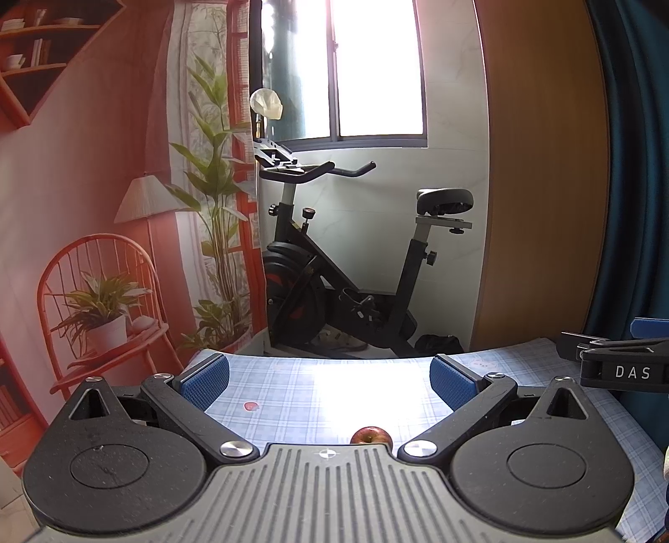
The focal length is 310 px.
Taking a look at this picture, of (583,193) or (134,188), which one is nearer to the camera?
(583,193)

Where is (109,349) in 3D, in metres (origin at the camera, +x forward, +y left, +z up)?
(0.664, 0.615, -0.199)

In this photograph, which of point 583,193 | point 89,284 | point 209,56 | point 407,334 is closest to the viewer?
point 583,193

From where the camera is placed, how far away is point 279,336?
4.724 feet

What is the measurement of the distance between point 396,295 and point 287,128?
114.2cm

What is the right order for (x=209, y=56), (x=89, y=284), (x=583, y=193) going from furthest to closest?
(x=209, y=56), (x=89, y=284), (x=583, y=193)

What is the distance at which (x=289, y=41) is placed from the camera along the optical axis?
1415mm

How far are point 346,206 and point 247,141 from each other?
54.5 centimetres

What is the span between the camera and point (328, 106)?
1.465m

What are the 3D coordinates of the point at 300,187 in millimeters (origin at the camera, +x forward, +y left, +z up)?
(1423, 158, 430)

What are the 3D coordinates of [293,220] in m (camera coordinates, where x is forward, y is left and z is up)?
(1.353, 0.177, 0.253)

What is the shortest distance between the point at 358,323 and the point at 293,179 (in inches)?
25.25

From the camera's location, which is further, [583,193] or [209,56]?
[209,56]

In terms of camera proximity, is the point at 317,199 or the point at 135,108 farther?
the point at 317,199

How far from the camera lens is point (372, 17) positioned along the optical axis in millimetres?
1232

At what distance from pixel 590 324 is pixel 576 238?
219 mm

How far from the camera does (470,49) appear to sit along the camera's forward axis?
1.070 metres

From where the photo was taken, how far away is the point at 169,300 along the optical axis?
0.861 meters

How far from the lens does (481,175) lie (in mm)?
1135

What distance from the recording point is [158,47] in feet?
2.057

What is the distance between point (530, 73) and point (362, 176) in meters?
0.911

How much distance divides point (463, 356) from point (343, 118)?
1355mm

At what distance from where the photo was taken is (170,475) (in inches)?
1.76
